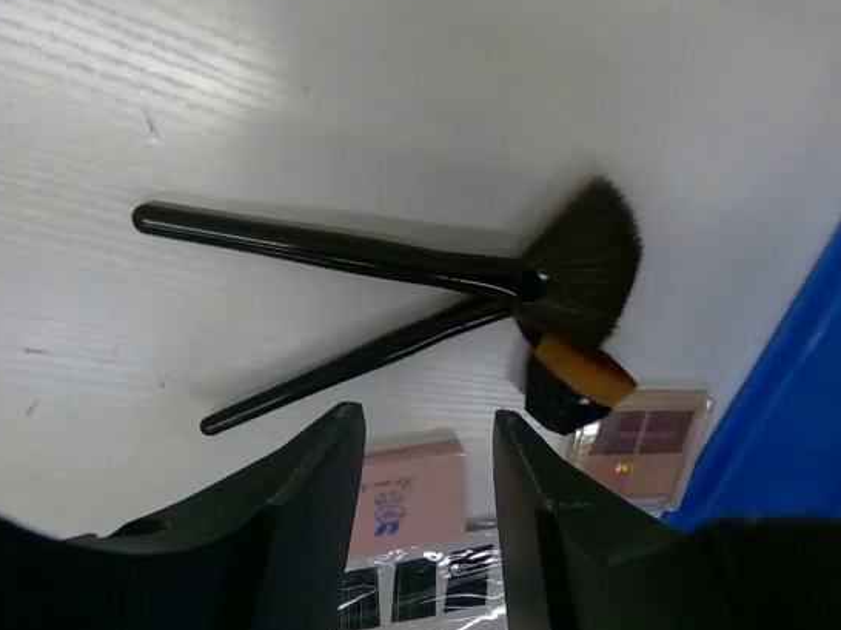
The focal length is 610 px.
1. Distance from the jaw tips to the blue divided plastic tray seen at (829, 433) along the approach axis? Use a full sentence.
For the fingertips to be even with the blue divided plastic tray, the arm must advance 0.054 m.
2. From the fingertips, how far forward (along the gripper axis) is the black brush seen at (569, 284)? Use a full sentence.
The forward distance from the fingertips along the gripper's pointing direction to the black brush seen at (569, 284) is 0.090 m.
3. Is the arm lined up on the black brush seen at (569, 284), give or take 0.05 m? Answer yes or no.
No.
4. How far should you strafe to line up with the blue divided plastic tray? Use a full sentence.
The horizontal offset in the image from the tool tip to the blue divided plastic tray is 0.168 m right.
